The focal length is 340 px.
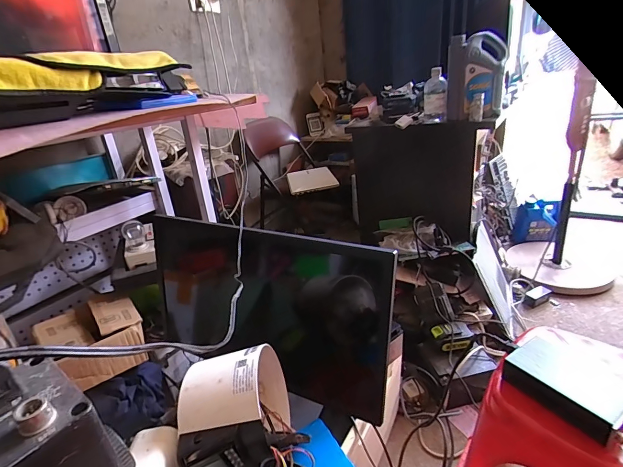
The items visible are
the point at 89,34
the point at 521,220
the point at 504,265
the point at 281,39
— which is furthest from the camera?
the point at 281,39

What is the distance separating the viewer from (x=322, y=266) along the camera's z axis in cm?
159.4

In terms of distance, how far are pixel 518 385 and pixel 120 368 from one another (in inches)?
33.20

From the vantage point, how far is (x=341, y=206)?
6.614ft

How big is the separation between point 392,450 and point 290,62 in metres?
2.098

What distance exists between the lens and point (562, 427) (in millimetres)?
504

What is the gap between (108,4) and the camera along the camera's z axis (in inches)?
46.36

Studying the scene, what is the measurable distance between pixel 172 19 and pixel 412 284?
1439 mm

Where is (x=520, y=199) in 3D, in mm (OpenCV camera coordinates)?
(1140, -187, 1859)

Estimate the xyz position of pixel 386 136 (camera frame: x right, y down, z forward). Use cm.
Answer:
(27.8, -35.8, 125.7)

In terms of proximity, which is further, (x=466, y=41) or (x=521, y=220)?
(x=521, y=220)

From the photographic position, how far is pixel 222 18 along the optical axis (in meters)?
1.631

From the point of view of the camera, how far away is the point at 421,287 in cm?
109.9

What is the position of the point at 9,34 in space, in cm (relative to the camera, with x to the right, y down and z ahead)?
(-74.0, -48.8, 83.4)

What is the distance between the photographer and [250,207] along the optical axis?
1832 mm

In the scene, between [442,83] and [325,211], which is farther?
[325,211]

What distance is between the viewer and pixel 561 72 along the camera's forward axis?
1.527 m

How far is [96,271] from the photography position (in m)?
1.230

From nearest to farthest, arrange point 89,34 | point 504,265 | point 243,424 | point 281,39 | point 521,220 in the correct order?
1. point 243,424
2. point 89,34
3. point 504,265
4. point 521,220
5. point 281,39

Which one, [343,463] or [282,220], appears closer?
[343,463]

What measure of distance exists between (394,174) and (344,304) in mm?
692

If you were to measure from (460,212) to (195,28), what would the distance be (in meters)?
1.373

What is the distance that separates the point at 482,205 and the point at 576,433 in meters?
1.548
